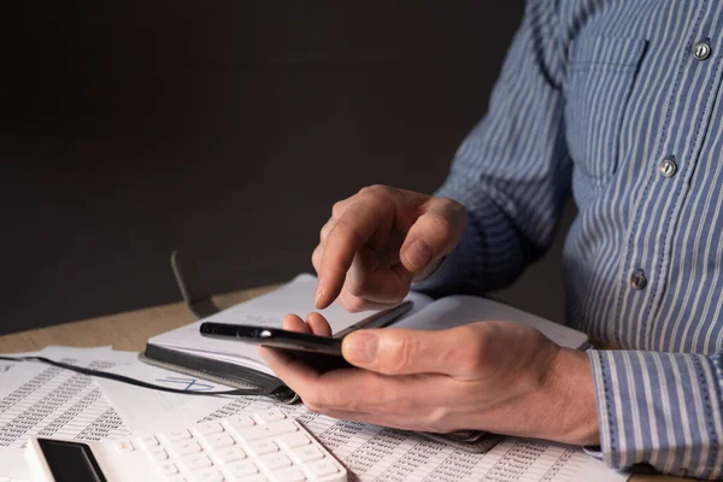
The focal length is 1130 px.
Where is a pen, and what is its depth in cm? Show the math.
Position in the image: (378, 318)
Endpoints: (334, 336), (413, 305)
Span in pixels = √((413 − 334)² + (336 − 305)²) = 85 px
Actual span ≈ 5.0 cm
Distance from the camera = focal length × actual span / span in pixels = 1130 × 5.0 / 85 = 66.5 cm
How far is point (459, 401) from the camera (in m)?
0.514
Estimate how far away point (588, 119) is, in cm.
72.6
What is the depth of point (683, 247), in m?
0.652
